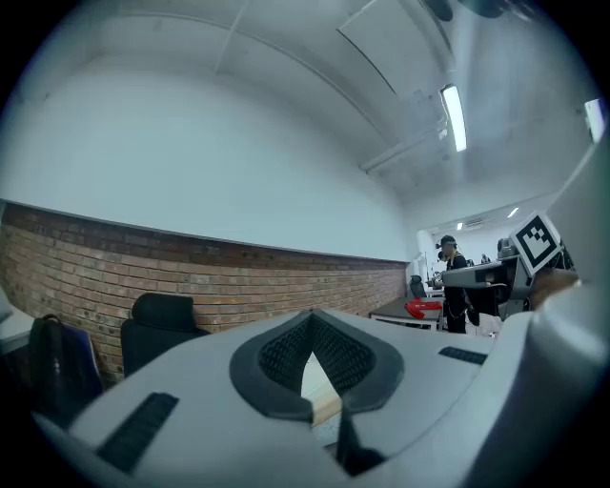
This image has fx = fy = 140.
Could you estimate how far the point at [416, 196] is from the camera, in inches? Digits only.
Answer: 113.2
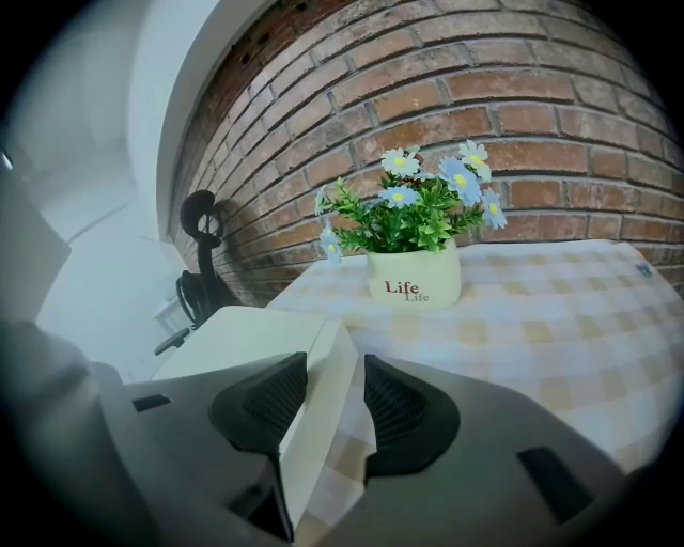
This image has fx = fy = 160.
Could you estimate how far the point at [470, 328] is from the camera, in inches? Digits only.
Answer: 5.3
